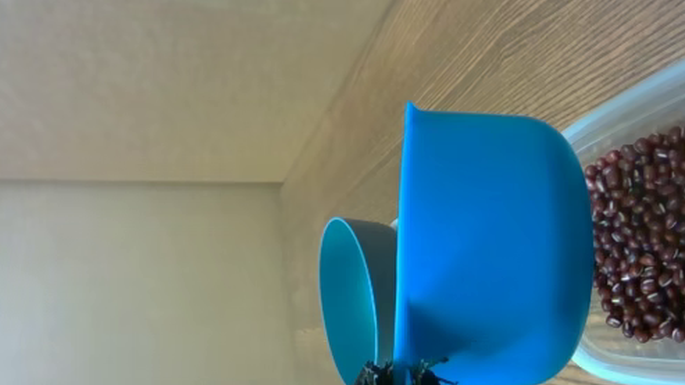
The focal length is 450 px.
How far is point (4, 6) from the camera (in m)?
0.445
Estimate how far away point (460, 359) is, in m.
0.095
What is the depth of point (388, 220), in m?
0.568
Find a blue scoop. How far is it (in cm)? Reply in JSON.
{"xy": [493, 225], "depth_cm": 9.4}
